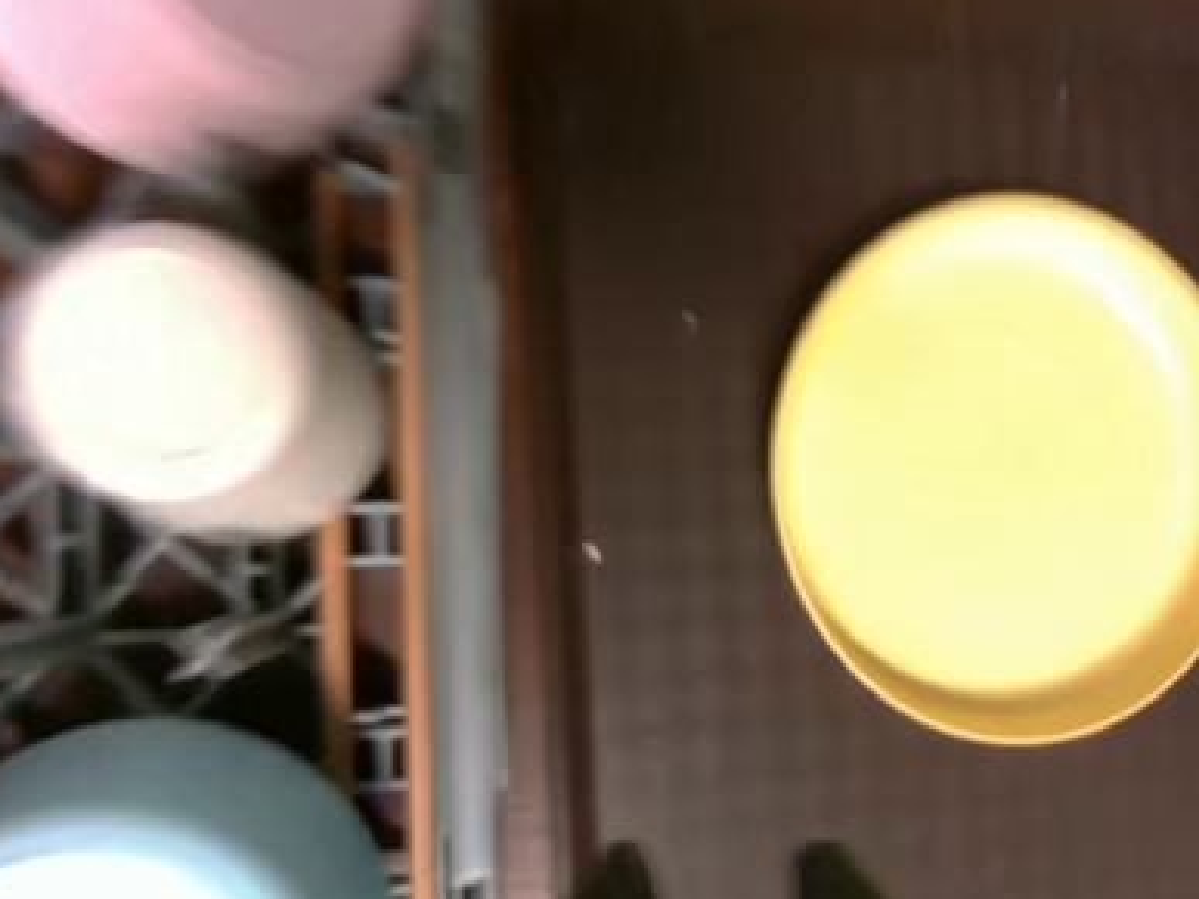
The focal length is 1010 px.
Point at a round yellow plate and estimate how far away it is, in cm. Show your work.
Location: (1020, 469)
Opposite edges: (1016, 196), (1016, 742)
Span in the image = 742 - 196 = 546 px
Real span ≈ 18.9 cm
Distance from the camera = focal length × real span / span in the image = 1010 × 18.9 / 546 = 35.0 cm
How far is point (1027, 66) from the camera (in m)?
0.365
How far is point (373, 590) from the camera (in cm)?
30.7
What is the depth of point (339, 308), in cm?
29.7
